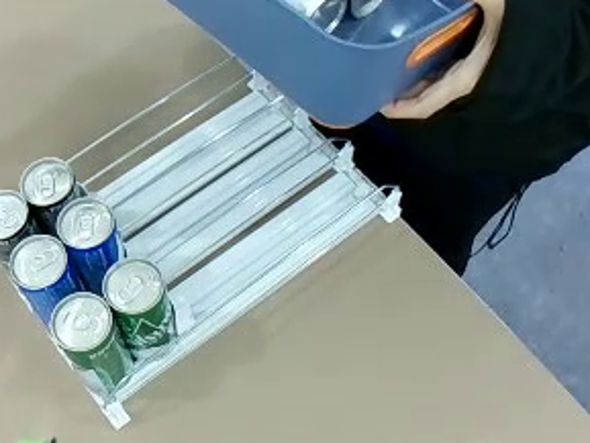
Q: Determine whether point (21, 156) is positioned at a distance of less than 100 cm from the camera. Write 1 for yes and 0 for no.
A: 1
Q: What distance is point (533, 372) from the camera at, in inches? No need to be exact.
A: 29 in
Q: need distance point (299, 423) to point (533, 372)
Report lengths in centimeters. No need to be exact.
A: 25 cm
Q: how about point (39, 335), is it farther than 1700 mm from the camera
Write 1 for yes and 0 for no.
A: 0
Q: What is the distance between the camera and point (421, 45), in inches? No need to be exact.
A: 20 in
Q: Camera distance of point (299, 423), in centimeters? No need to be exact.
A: 69 cm
